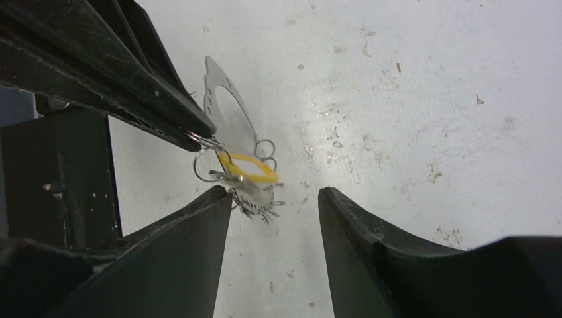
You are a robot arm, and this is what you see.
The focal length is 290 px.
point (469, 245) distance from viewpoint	28.9cm
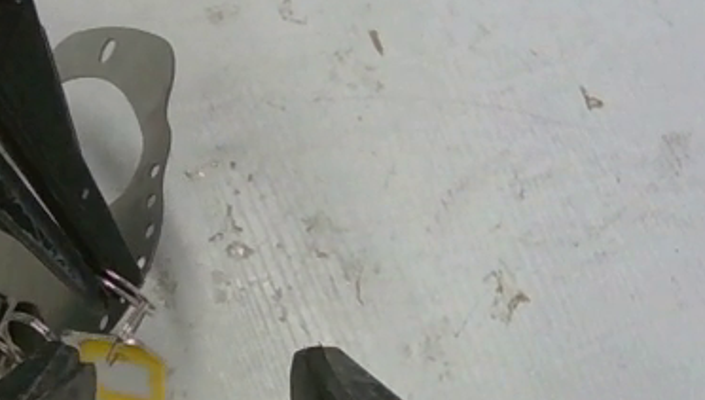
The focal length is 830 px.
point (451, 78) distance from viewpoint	36.8cm
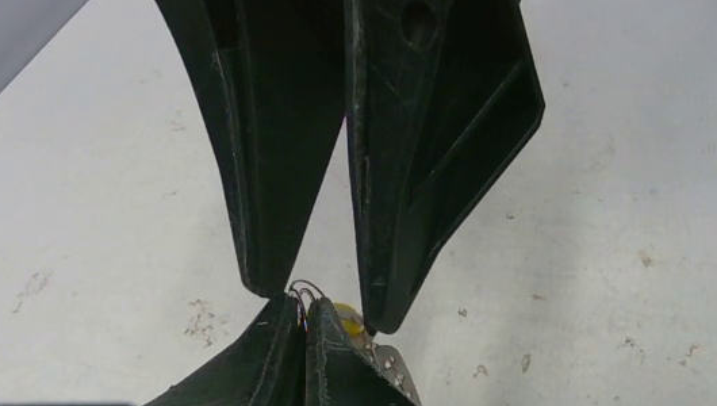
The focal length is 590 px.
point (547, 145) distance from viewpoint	41.7cm
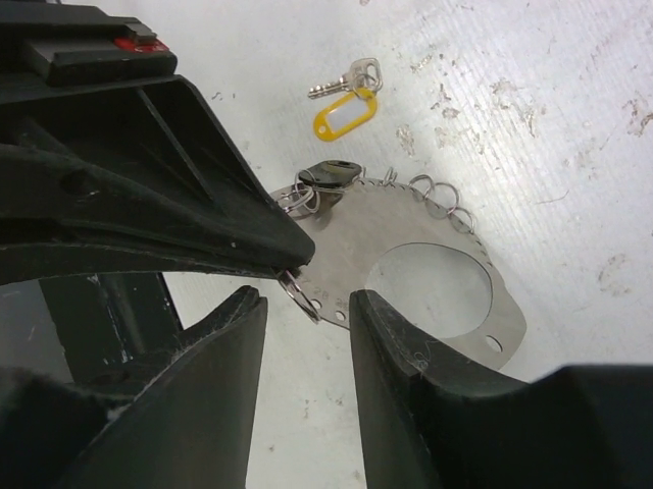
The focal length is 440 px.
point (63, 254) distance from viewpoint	12.3cm
